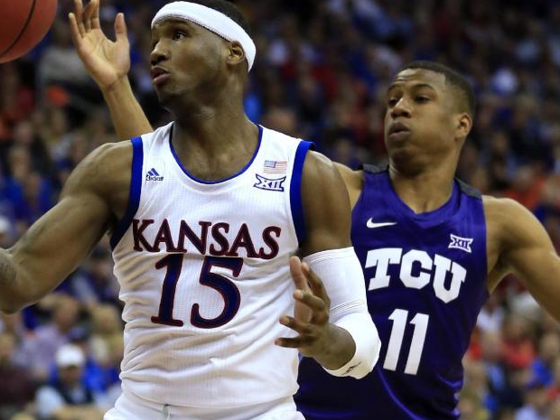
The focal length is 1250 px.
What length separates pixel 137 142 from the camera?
4.21m

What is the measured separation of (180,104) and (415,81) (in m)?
1.57

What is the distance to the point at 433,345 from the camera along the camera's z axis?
5.09m

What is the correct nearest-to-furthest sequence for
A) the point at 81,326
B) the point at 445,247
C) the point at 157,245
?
the point at 157,245, the point at 445,247, the point at 81,326

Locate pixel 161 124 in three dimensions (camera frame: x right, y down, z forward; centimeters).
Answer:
(-126, -91, 1319)

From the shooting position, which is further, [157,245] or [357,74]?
[357,74]

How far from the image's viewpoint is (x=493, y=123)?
55.3ft

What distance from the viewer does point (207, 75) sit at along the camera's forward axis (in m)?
4.22

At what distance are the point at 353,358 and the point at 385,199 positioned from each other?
4.97 ft

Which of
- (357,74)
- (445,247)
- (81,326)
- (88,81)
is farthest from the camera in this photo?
(357,74)

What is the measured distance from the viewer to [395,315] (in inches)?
200

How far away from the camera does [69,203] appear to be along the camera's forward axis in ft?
13.2

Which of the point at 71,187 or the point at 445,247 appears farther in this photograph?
the point at 445,247

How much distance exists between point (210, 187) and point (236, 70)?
1.64 feet

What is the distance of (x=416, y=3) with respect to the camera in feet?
63.1

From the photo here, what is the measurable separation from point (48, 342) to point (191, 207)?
6077mm

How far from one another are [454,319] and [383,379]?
404mm

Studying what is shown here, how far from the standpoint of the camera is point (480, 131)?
16.3 meters

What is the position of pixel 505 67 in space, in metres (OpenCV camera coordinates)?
(3.38, -2.14, 18.74)

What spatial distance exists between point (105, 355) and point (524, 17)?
12.4 meters

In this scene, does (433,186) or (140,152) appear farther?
(433,186)

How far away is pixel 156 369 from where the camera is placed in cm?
400

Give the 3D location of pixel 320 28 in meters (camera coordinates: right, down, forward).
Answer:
(0.55, -2.49, 17.12)
